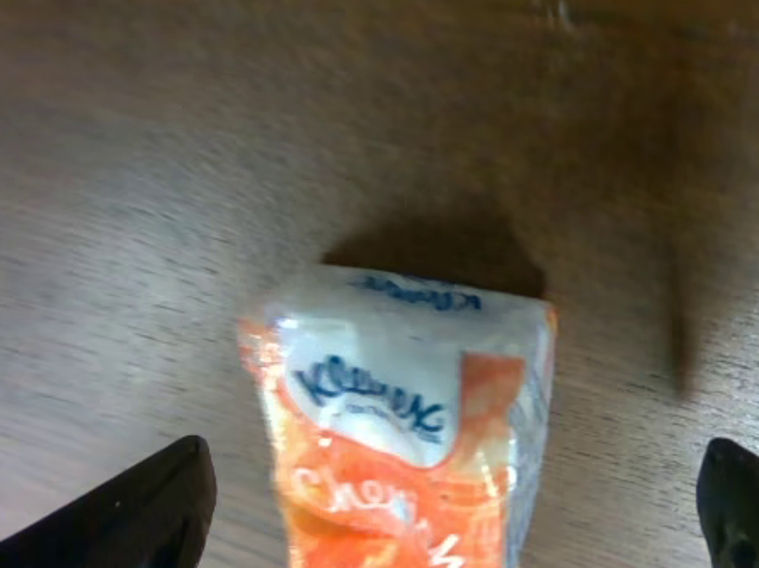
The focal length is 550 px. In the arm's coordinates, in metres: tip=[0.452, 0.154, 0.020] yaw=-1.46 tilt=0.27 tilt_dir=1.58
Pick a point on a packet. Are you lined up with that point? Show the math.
Packet: at (399, 363)
Going straight down, the gripper lands at: (448, 469)
Gap right in the picture ≈ -0.008 m
Gap up in the picture ≈ 0.022 m
Picture right, in the arm's axes = (cos(yaw), sin(yaw)) = (cos(-1.46), sin(-1.46)) = (0.111, -0.994)
Picture up, in the arm's axes = (-sin(yaw), cos(yaw)) = (0.994, 0.111)
Move = gap right × picture right + gap up × picture up = -0.008 × (0.111, -0.994) + 0.022 × (0.994, 0.111) = (0.021, 0.010) m
Goal = tip + move = (0.452, 0.154) + (0.021, 0.010) = (0.473, 0.164) m
Length of the move = √(0.021² + 0.010²) = 0.023 m
Lined up (within 0.02 m)? 0.023 ≥ 0.02, so no
